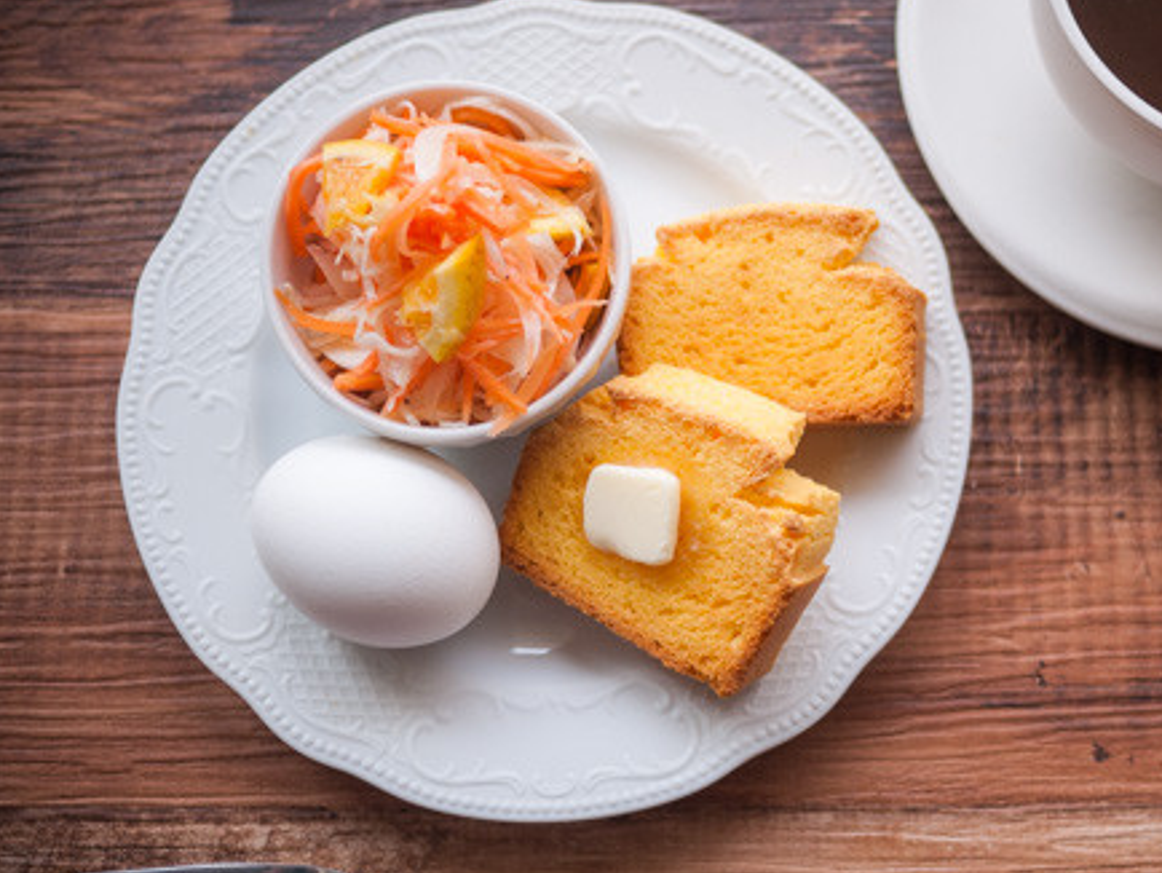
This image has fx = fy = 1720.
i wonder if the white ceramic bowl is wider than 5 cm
Yes
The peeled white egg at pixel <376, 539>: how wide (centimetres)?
Close to 4.2 cm.
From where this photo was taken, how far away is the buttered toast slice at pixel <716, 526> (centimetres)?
Approximately 37.0 cm.
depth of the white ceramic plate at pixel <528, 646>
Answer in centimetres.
I'd say 38.8 cm.
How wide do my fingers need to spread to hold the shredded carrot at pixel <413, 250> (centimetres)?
roughly 6.8 cm
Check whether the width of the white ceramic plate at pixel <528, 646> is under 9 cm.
No
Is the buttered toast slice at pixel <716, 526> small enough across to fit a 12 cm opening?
Yes
